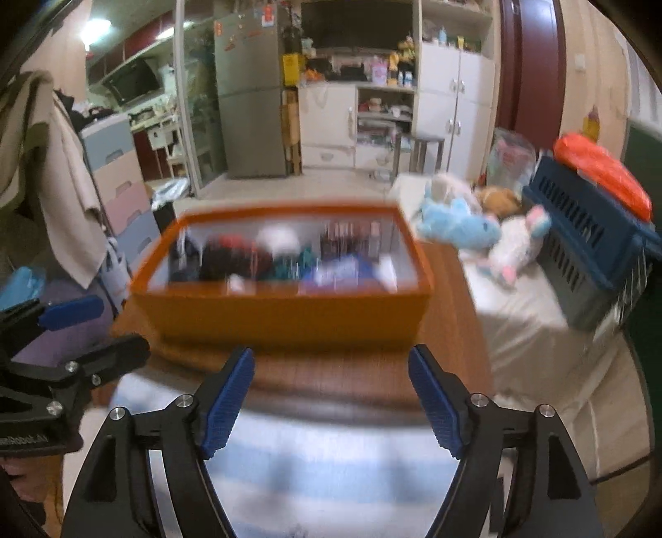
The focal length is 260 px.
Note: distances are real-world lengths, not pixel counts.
Let me check the distance from the spot at pixel (x=186, y=99) to the spot at pixel (x=233, y=125). Roughly is fine. Tell me briefly.
Around 0.5 m.
what depth is the spot at pixel (x=325, y=145) at
Roughly is fine. Tell me briefly.
Close to 1.8 m.
What's the depth of the spot at pixel (x=233, y=125) in this frame? Roughly is fine. Tell me briefly.
1.7 m from the camera.
How far is the spot at pixel (x=165, y=265) from me, looking through this camera? Roughly is fine. Tell me briefly.
About 0.2 m.
